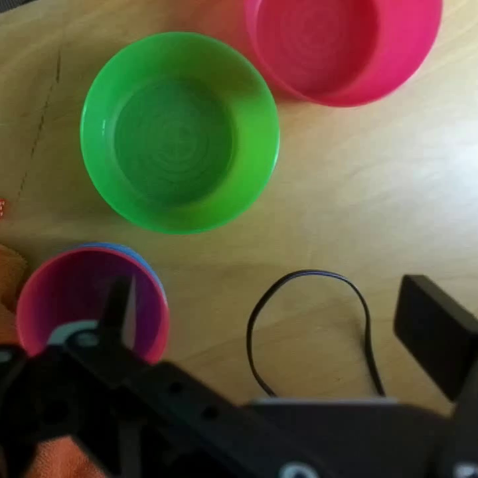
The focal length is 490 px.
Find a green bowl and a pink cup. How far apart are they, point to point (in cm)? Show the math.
Green bowl: at (103, 137), depth ≈ 31.9 cm
Pink cup: at (58, 288), depth ≈ 26.2 cm
Offset across the image ≈ 9.5 cm
Depth offset = 31.9 − 26.2 = 5.7 cm
Distance = √(offset across the image² + depth offset²) = √(9.5² + 5.7²) = 11.1 cm
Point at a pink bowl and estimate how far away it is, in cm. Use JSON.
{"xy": [409, 46], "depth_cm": 30.9}
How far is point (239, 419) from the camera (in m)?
0.080
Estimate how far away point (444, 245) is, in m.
0.356
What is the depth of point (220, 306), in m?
0.353
